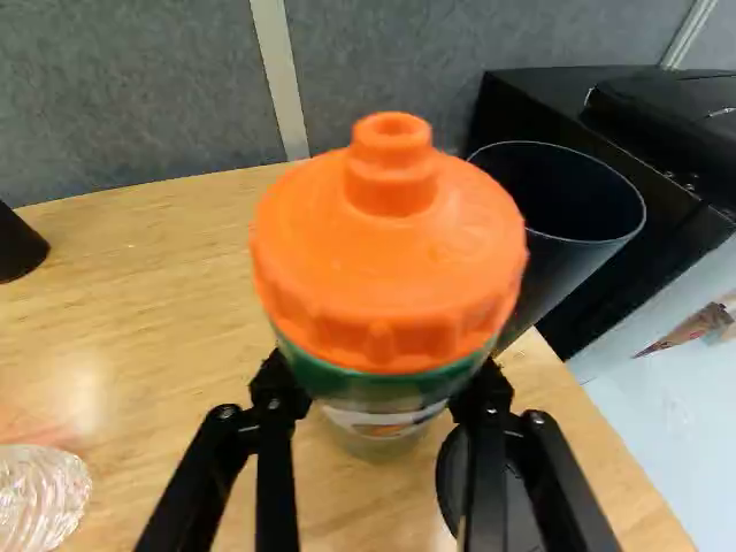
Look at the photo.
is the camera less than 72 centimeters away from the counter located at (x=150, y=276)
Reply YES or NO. YES.
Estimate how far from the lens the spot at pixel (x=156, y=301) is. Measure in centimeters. Approximately 27.6 centimeters.
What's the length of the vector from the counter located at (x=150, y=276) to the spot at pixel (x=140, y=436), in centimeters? Approximately 16.9 centimeters.
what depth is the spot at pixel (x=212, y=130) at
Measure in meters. Approximately 0.409 meters.
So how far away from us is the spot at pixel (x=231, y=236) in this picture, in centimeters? Approximately 33.8 centimeters.
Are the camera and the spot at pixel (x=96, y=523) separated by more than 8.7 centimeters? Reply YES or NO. YES.
